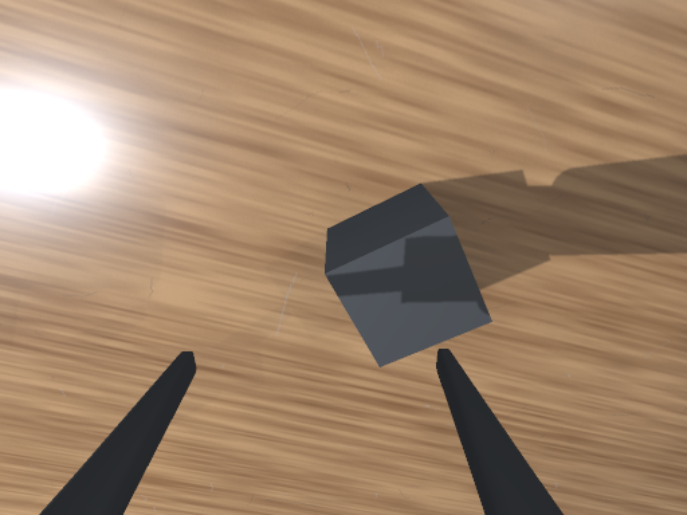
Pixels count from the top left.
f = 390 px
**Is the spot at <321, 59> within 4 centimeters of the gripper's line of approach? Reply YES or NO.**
NO

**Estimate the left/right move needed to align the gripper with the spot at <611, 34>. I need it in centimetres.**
9 centimeters to the right

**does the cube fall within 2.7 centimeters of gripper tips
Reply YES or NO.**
NO

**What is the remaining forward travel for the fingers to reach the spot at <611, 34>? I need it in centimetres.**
Roughly 7 centimeters

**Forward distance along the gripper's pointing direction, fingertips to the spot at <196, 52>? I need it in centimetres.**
Roughly 7 centimeters

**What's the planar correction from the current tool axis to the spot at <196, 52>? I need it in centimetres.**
4 centimeters to the left, 7 centimeters up

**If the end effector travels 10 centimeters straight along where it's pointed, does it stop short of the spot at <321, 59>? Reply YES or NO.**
NO

